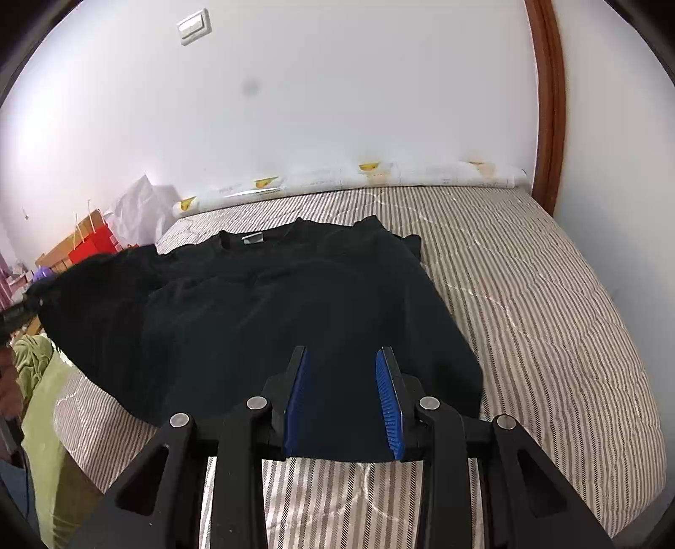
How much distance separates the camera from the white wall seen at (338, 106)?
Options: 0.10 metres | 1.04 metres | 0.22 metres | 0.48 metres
0.48 metres
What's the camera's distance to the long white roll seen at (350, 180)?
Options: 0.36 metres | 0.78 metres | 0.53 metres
0.53 metres
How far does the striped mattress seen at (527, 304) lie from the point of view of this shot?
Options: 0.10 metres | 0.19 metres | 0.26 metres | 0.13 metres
0.26 metres
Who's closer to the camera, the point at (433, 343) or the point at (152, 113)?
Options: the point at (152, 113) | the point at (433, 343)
the point at (433, 343)
